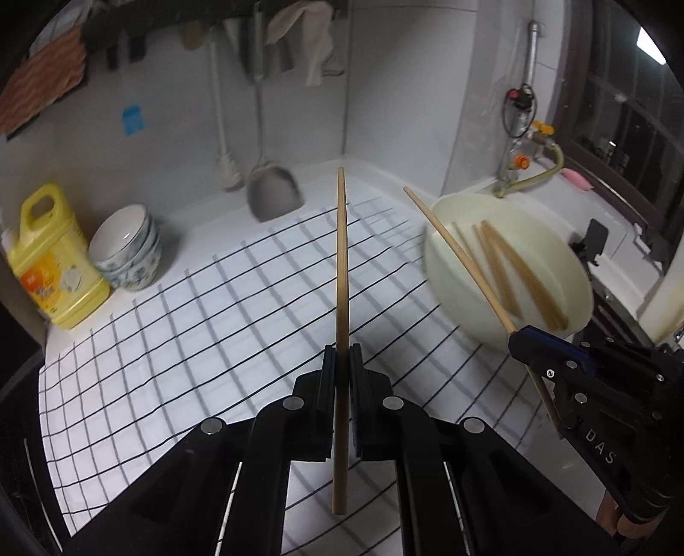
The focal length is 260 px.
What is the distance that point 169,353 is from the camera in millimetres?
260

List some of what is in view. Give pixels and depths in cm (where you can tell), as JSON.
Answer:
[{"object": "dark grid", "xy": [192, 325], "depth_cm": 28.9}, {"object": "yellow detergent jug", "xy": [53, 261]}, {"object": "cream bowl", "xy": [444, 265], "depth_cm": 27.9}, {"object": "wooden chopstick", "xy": [340, 265]}, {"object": "metal spatula", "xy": [274, 191], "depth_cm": 40.5}]

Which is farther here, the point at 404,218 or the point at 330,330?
the point at 404,218

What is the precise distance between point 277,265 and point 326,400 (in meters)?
0.301

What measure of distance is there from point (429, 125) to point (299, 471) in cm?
51.6

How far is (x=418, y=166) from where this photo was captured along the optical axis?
1.432 ft

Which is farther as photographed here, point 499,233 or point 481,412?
point 499,233

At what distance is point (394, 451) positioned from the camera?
0.208ft

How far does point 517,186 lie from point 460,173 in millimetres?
243

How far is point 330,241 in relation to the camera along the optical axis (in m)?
0.399

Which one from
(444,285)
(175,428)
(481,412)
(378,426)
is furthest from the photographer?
(444,285)

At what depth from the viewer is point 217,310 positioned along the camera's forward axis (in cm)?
30.7

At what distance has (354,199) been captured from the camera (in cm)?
49.9

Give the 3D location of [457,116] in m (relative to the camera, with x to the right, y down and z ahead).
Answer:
(0.184, -0.269, 0.322)

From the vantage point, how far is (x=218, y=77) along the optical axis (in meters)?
0.277

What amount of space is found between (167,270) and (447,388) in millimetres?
430

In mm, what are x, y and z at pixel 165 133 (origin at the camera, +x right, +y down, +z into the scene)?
(-274, -238, 286)

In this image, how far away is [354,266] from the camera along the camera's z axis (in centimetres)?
37.0
